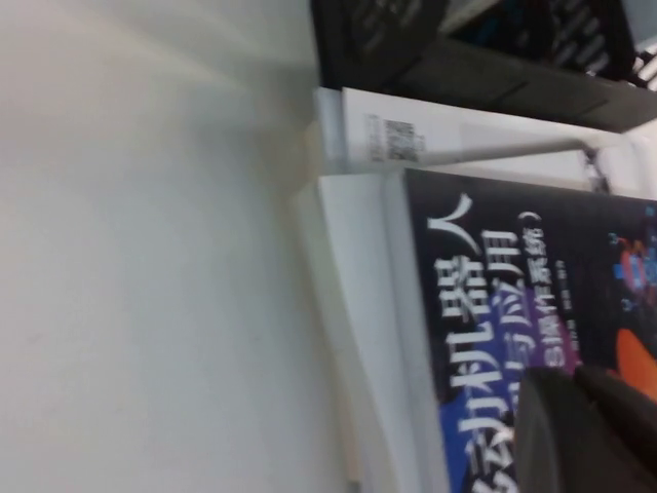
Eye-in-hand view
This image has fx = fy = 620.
- Find which of pixel <380, 333> and pixel <622, 104> lies farther from the camera.
= pixel <622, 104>
- is pixel <245, 332> further away than 13 cm from cam
Reply YES or NO.
= YES
- Find the real distance, not the image one, between pixel <245, 332> and pixel <62, 173>. Measure in cm. Digits only.
= 11.4
- What is the Euclidean distance between pixel <477, 295> and pixel <622, 104>? Measure in cm. Digits only.
= 21.2
- Report the depth value at pixel <250, 296>. Measure in cm. Digits only.
= 31.9
- Say the depth of pixel <410, 30>. Measure in cm. Digits only.
= 31.1
- For this image, determine the depth of pixel <62, 173>. Measure in cm. Digits only.
= 28.8
